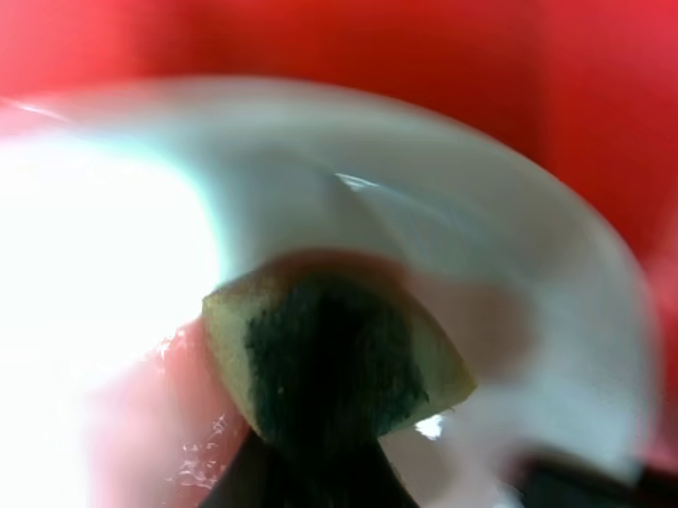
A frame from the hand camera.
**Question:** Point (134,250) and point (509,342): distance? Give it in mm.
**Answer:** About 95 millimeters, straight-line.

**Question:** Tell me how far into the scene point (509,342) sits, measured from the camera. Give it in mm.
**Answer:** Point (509,342) sits about 123 millimeters away.

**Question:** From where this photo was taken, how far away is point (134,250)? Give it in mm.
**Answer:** Roughly 84 millimeters from the viewpoint.

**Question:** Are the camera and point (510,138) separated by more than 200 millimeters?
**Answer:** no

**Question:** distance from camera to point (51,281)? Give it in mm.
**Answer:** Depth: 80 millimeters.

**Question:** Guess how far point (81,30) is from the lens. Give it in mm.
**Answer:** Its depth is about 61 millimeters.

